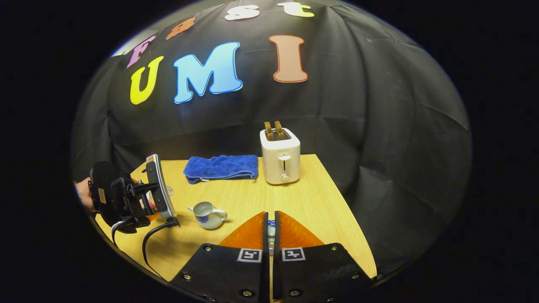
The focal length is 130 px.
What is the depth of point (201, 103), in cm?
52.4
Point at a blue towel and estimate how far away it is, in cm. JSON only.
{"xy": [223, 166], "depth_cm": 53.6}
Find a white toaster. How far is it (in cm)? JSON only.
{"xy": [279, 150], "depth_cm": 39.7}
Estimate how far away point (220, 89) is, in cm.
49.8
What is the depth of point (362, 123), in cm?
45.9
